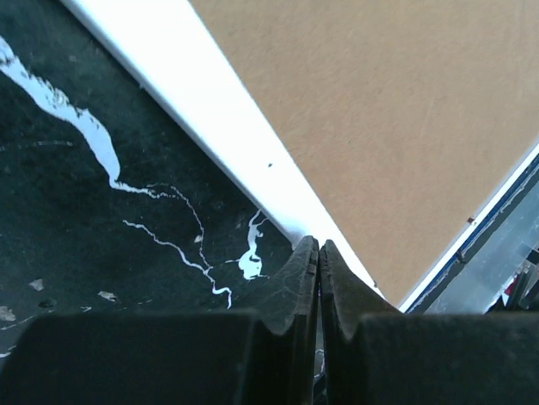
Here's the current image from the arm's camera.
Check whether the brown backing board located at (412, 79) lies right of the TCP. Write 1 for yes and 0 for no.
1
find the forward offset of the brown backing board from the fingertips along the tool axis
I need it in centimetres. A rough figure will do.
6
